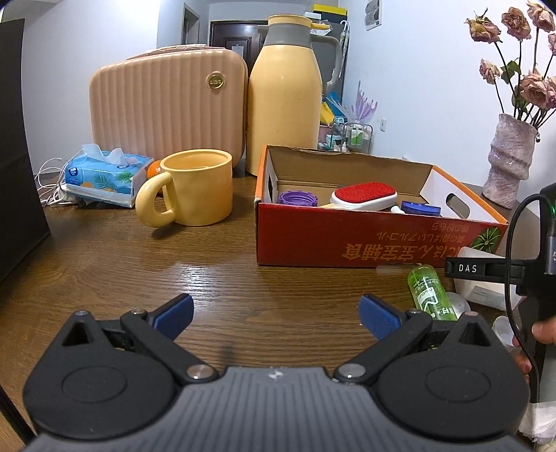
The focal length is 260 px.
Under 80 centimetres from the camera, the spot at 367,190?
yes
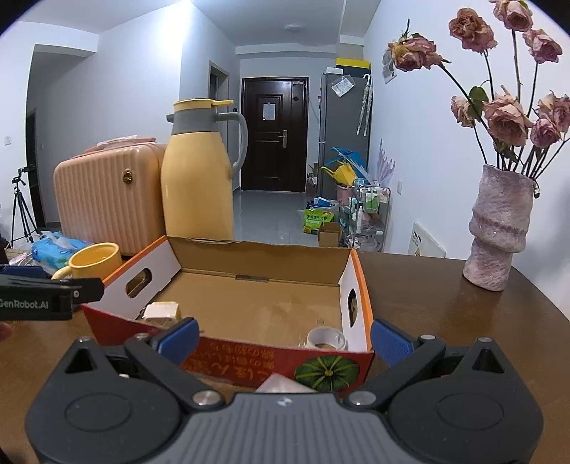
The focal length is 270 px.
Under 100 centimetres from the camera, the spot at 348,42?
no
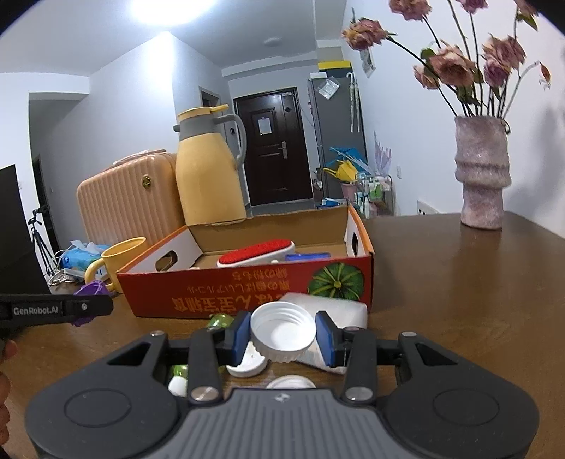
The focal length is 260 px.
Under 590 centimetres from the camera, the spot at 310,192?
yes
